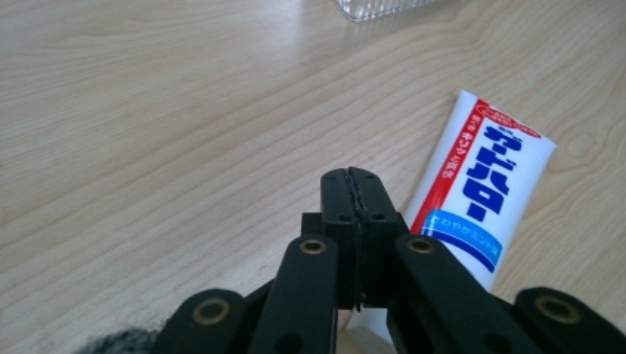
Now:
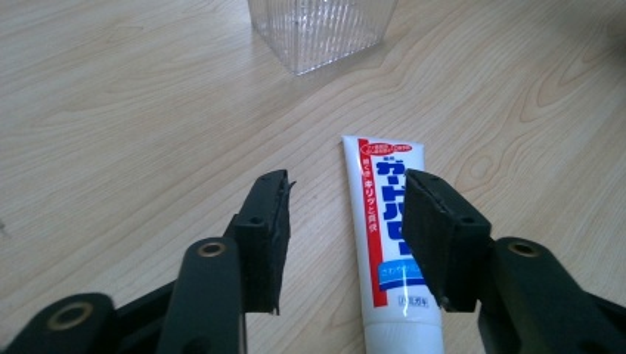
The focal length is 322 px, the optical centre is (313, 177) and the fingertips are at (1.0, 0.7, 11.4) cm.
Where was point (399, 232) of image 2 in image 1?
[479, 195]
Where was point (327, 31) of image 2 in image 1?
out of view
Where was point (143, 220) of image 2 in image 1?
[160, 163]
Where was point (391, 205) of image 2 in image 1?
[484, 168]
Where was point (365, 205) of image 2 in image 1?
[451, 151]
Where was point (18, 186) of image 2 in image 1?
[19, 110]
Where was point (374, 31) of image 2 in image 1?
out of view
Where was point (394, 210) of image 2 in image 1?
[485, 173]
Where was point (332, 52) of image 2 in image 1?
[397, 1]
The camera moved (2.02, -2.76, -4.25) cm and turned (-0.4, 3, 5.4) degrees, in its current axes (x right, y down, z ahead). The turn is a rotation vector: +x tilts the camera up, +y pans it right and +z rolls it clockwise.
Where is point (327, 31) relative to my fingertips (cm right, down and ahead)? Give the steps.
Same point in image 1: out of view, so can't triangulate
Depth ≈ 24.3 cm
Right of the camera = (x - centre x) * depth / focal length = (327 - 313) * 24.3 / 322 = 1.1 cm
Down from the camera = (y - centre y) * depth / focal length = (31 - 177) * 24.3 / 322 = -11.0 cm
Offset = (right, down, depth) - fingertips = (1.1, -11.0, 24.3) - (1.0, 0.7, 11.4) = (0.1, -11.7, 12.9) cm
Between the fingers? no
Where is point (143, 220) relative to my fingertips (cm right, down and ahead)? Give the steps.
Same point in image 1: (160, 163)
Lens distortion: small
Without the rotation = (160, 163) rotated by (0.4, -3, -5.4) degrees = (138, 176)
Disparity in y = 176 - 220 = -44 px
Pixels from centre = 176 - 177 = -1 px
Depth = (focal length * move down - pixels from centre * move ahead) / disparity = (322 * (-2.76) - (-1) * (-4.25)) / (-44) = (-888.72 - 4.25) / (-44) = -892.97 / (-44) = 20.3 cm
Right of the camera = (x - centre x) * depth / focal length = (143 - 313) * 20.3 / 322 = -10.7 cm
Down from the camera = (y - centre y) * depth / focal length = (220 - 177) * 20.3 / 322 = 2.7 cm
Offset = (right, down, depth) - fingertips = (-10.7, 2.7, 20.3) - (1.0, 0.7, 11.4) = (-11.7, 2.0, 8.9) cm
Between the fingers? no
